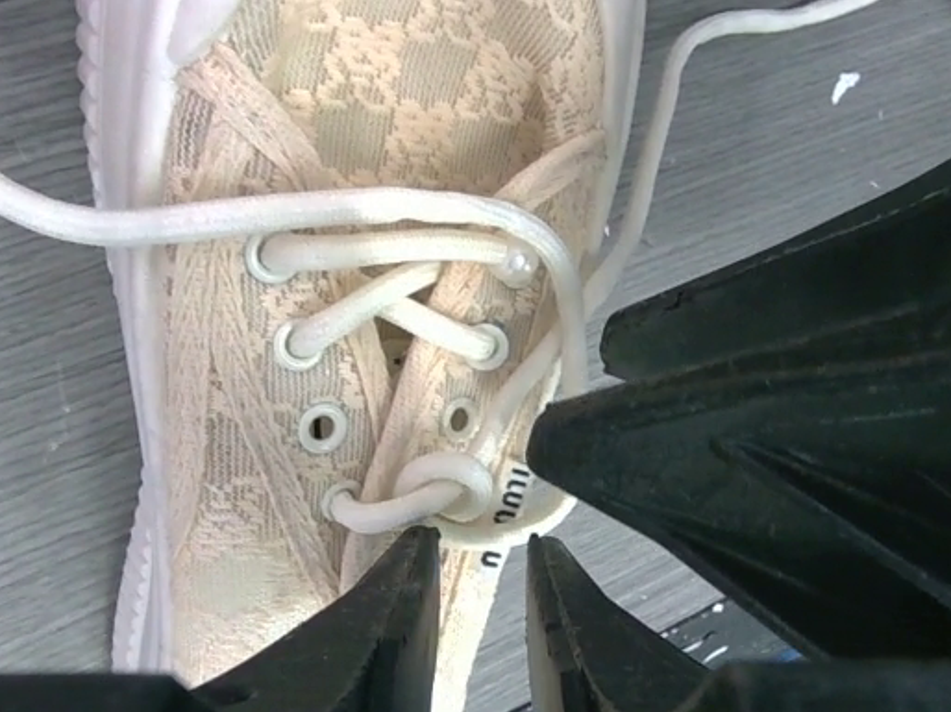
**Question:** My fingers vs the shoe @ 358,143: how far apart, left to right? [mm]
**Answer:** 20 millimetres to the left.

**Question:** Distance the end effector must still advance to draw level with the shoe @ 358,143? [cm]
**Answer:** 4.4 centimetres.

